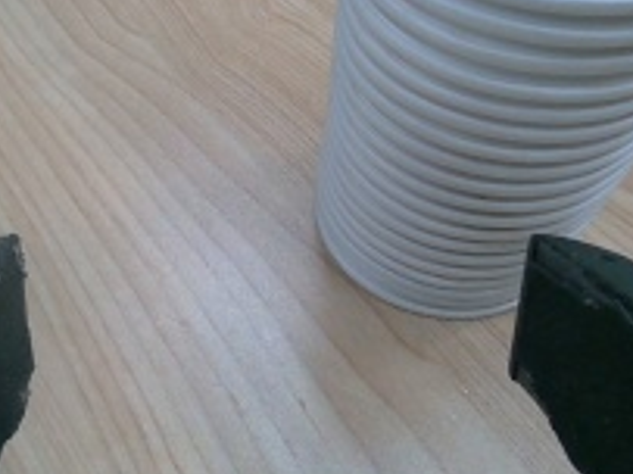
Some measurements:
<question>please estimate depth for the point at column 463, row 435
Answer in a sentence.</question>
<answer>The depth is 0.17 meters.</answer>
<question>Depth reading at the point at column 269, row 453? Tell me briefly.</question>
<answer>0.17 meters.</answer>
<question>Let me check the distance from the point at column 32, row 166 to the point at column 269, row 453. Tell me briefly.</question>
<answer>Around 0.12 meters, point to point.</answer>
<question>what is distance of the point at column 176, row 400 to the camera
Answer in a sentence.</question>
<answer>The point at column 176, row 400 sits about 0.17 meters away.</answer>
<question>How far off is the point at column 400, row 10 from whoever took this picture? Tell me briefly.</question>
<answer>Looks like 0.12 meters.</answer>
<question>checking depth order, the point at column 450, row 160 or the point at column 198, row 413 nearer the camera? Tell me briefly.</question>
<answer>The point at column 450, row 160.</answer>
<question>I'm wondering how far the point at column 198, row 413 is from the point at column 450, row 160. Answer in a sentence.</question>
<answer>The distance is about 0.09 meters.</answer>
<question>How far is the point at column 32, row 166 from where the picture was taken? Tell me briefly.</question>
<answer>Depth: 0.21 meters.</answer>
